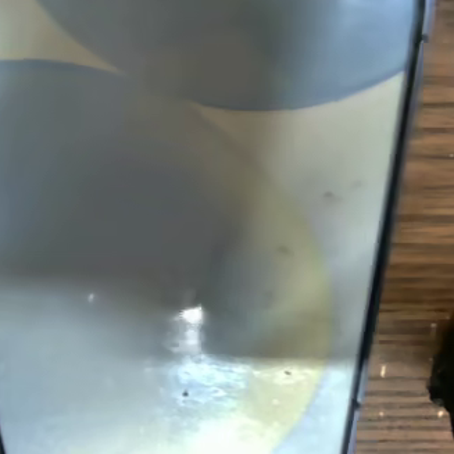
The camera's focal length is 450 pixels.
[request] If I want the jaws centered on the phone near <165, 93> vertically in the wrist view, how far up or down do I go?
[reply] Moving 5.7 centimeters up aligns it.
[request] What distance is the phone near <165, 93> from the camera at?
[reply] 7.0 centimeters, roughly.
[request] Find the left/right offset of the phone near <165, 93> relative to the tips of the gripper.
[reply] Probably 0.5 centimeters to the left.
